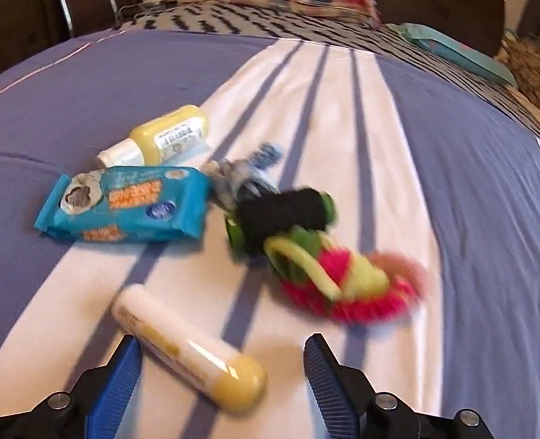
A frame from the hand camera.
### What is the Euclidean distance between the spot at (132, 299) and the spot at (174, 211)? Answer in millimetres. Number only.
51

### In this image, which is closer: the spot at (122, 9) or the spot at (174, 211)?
spot at (174, 211)

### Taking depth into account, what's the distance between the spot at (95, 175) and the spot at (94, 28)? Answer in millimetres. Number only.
1530

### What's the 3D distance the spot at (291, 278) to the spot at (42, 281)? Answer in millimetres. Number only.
124

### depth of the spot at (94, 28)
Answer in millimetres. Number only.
1135

